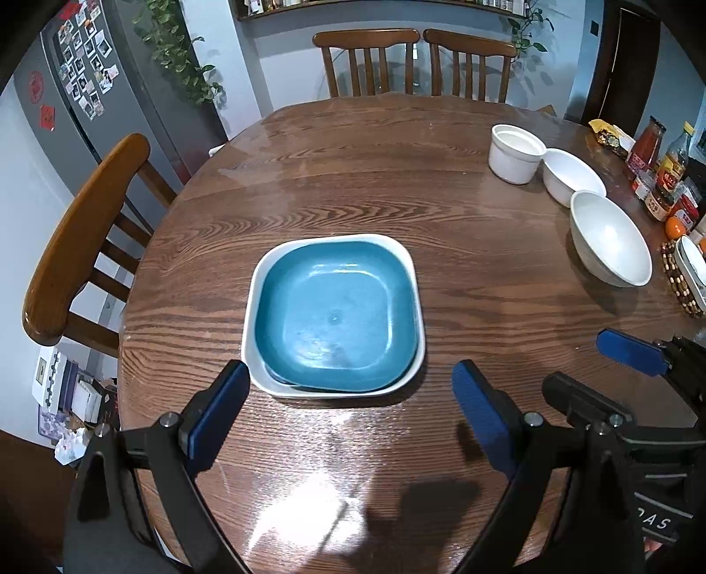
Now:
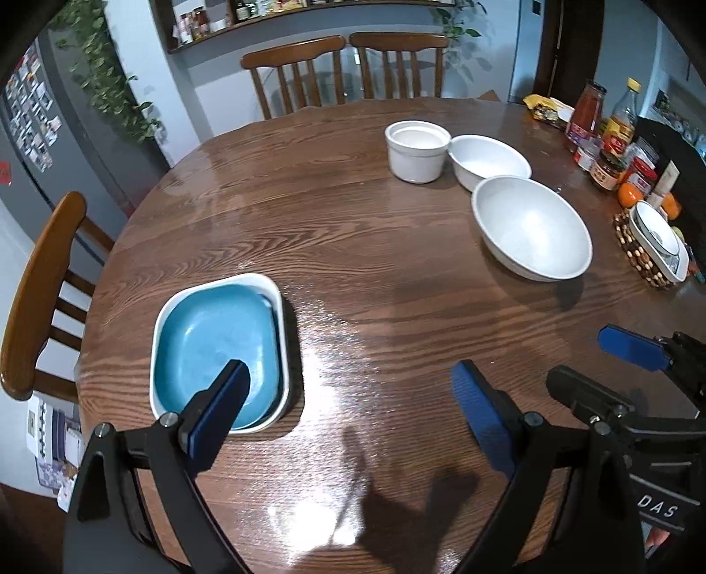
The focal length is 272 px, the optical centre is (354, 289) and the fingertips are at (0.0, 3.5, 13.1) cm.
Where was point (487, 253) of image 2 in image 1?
[573, 255]
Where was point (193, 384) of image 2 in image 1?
[300, 343]
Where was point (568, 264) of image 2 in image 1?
[634, 276]
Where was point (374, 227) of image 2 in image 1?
[482, 214]
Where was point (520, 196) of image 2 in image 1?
[602, 211]
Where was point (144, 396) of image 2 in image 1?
[222, 353]
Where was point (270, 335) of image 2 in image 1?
[401, 298]
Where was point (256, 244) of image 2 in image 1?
[365, 210]
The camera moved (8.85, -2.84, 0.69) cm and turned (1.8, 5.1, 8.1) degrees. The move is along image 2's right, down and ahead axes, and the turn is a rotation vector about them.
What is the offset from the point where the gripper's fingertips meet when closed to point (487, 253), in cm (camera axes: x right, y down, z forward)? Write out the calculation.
In image 1: (573, 255)
Lens distortion: too large to triangulate
Depth by eye ~ 26.4 cm
Right of the camera ~ 14.2 cm
Down from the camera ~ -3.8 cm
Offset = (right, down, depth) - fingertips = (14.2, -3.8, 26.4) - (0.0, 3.5, 13.1) = (14.2, -7.3, 13.3) cm
Would closing now pinch that exact spot? no
